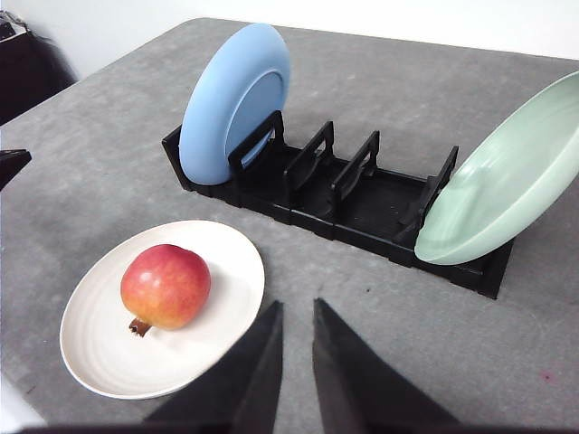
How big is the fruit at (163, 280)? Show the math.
Real span ≈ 7.7 cm
Opposite edges: (155, 246), (175, 327)
Apparent span = √((175 − 155)² + (327 − 246)²) = 83 px
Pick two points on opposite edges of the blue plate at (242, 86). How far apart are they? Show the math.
Real span ≈ 18.2 cm
Opposite edges: (182, 168), (280, 38)
Apparent span = √((280 − 182)² + (168 − 38)²) = 163 px
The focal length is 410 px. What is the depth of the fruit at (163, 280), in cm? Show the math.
Distance from the camera = focal length × real span ÷ apparent span = 410 × 7.7 ÷ 83 = 38.0 cm
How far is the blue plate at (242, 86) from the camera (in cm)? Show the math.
Distance from the camera = focal length × real span ÷ apparent span = 410 × 18.2 ÷ 163 = 45.8 cm
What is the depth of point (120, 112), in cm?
74.8
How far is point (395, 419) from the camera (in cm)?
6.7
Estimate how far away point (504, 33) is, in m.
0.681
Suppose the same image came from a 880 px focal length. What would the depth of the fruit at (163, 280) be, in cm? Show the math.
Distance from the camera = focal length × real span ÷ apparent span = 880 × 7.7 ÷ 83 = 81.6 cm
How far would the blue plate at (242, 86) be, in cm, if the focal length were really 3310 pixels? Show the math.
Distance from the camera = focal length × real span ÷ apparent span = 3310 × 18.2 ÷ 163 = 369.6 cm
